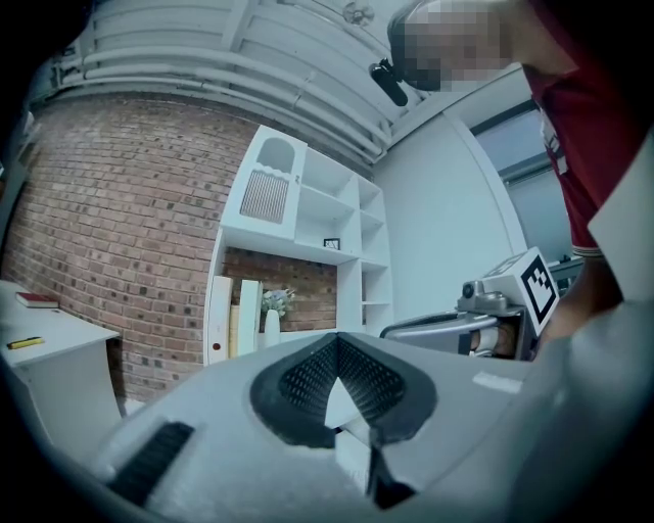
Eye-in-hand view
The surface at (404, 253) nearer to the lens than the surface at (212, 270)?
no
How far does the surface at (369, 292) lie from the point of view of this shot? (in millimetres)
1142
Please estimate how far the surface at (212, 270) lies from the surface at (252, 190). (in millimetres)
378
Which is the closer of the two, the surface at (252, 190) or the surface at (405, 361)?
surface at (405, 361)
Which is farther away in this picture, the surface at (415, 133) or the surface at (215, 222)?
surface at (415, 133)
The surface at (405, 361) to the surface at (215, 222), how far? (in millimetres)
1015
